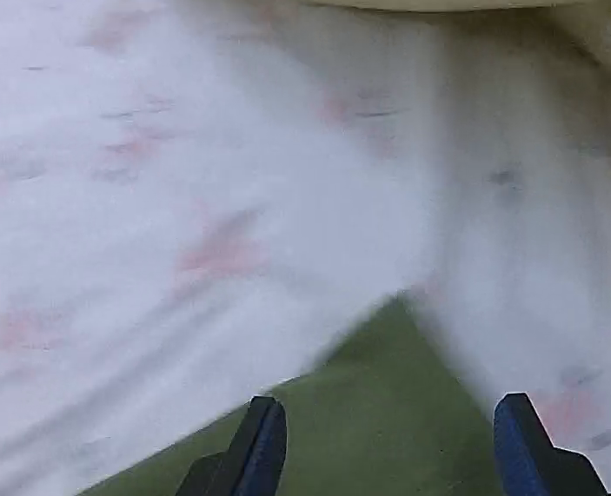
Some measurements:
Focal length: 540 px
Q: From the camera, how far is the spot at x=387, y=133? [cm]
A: Around 23.2 centimeters.
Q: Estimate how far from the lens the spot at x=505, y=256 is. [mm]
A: The camera is 194 millimeters from the spot at x=505, y=256.
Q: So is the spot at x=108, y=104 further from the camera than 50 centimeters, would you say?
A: no
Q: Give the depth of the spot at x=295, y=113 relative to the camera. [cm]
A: Roughly 25.0 centimeters from the viewpoint.
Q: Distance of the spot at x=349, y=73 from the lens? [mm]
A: It's roughly 252 millimeters from the lens.
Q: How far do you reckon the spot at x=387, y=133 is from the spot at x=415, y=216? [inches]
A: Straight line: 1.8 inches.
